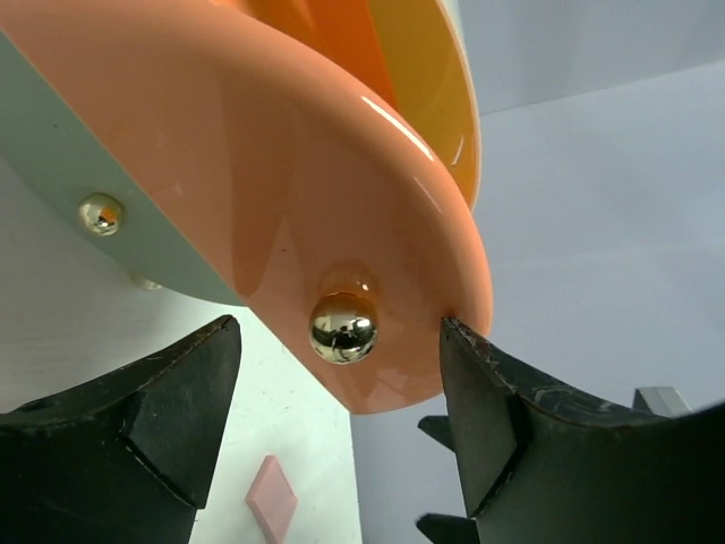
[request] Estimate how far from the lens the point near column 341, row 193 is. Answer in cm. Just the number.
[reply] 11.3
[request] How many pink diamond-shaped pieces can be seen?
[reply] There is one pink diamond-shaped piece.
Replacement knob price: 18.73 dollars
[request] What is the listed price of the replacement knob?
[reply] 18.73 dollars
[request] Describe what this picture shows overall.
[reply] A close view between two dark gripper fingers shows a glossy orange panel with a rounded edge and a shiny gold ball-shaped knob. Behind it are a grey-green panel with a similar knob and a yellow curved piece. A pale surface with a pink diamond-shaped piece is below, and plain grey-white areas fill the background.
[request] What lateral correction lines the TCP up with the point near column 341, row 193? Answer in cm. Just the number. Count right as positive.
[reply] 0.2
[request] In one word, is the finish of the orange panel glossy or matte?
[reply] Glossy
